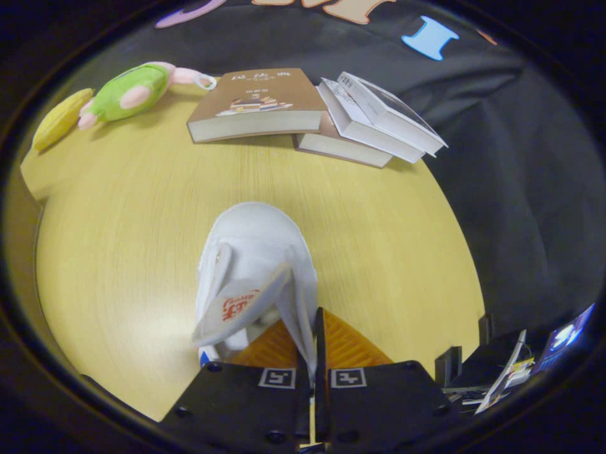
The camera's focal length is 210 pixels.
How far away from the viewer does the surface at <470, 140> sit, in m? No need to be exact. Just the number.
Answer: 0.57
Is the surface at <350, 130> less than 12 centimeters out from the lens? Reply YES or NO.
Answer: NO.
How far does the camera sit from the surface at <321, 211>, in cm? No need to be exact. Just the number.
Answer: 24
